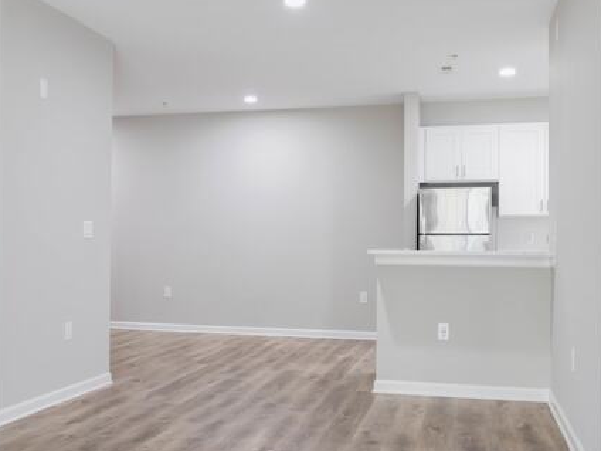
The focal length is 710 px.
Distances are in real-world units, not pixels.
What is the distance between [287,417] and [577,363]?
169 centimetres

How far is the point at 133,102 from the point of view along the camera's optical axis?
307 inches

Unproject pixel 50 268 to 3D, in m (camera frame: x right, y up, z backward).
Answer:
(-1.62, -0.28, -4.51)

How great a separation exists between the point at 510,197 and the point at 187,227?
11.9 ft

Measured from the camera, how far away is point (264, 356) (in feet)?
21.7

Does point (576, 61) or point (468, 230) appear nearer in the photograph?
point (576, 61)

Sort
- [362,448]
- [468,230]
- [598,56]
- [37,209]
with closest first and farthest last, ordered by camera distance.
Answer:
1. [598,56]
2. [362,448]
3. [37,209]
4. [468,230]

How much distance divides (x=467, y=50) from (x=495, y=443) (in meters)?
3.18

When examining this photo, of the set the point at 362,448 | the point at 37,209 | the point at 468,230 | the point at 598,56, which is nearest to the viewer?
the point at 598,56

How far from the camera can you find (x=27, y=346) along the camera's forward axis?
14.0 feet

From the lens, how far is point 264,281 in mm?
8172

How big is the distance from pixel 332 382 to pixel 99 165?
2407 mm

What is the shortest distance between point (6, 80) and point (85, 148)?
0.97 m

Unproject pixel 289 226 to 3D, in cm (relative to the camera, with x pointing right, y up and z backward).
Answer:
(-13, -1, -816)

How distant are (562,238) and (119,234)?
18.6ft

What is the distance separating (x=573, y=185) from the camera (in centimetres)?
383

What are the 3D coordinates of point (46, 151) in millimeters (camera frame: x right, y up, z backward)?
(-1636, 479, -4480)

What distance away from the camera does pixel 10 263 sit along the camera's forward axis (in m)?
4.10

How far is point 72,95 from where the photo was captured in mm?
4798

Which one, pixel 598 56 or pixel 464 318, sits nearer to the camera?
pixel 598 56

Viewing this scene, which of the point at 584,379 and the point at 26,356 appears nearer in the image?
the point at 584,379

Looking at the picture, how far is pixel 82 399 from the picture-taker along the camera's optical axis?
185 inches

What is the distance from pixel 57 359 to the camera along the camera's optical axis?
4578mm
